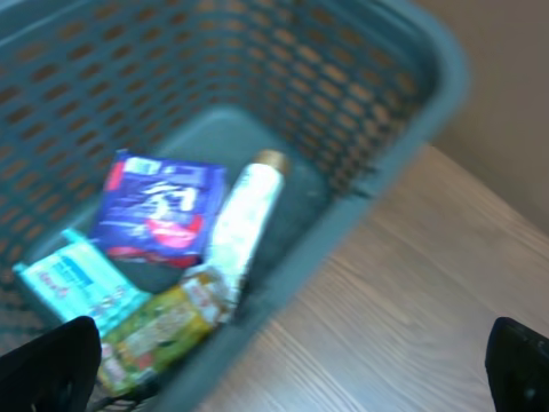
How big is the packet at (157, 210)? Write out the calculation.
Physical span ≈ 12.3 cm
Endpoints: (102, 202), (214, 220)
Span in the image = sqrt((214 - 102)^2 + (220 - 202)^2) = 113 px
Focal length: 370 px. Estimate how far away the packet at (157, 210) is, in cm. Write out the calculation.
Depth = focal length * physical span / span in the image = 370 * 12.3 / 113 = 40.3 cm
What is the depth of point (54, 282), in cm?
39.4
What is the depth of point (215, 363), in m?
0.179
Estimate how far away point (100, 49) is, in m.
0.344
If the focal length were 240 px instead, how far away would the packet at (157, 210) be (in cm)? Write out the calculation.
Depth = focal length * physical span / span in the image = 240 * 12.3 / 113 = 26.1 cm
